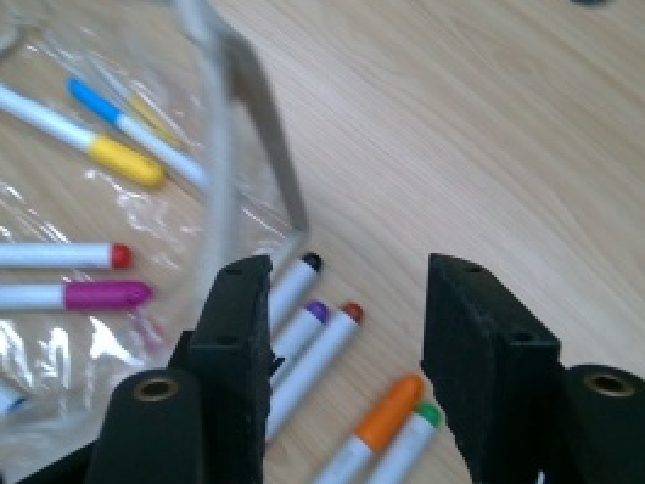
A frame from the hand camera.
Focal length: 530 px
I need to know: is the surface at column 81, row 346 over 710 millimeters from the camera?
no
Please identify which of the surface at column 378, row 404 and the surface at column 142, row 71 is nearest the camera. Answer in a sentence.
It looks like the surface at column 378, row 404 is nearer.
Depth estimate for the loose markers @ column 359, row 436, please. [mm] Tell me briefly.
275 millimeters or so.
Is the surface at column 507, row 339 nearer to the point the photo was taken from than the surface at column 368, row 363?
yes
Tell me the distance from the viewpoint to the surface at column 183, row 115. [mm] Tell me briefly.
Estimated at 343 millimeters.
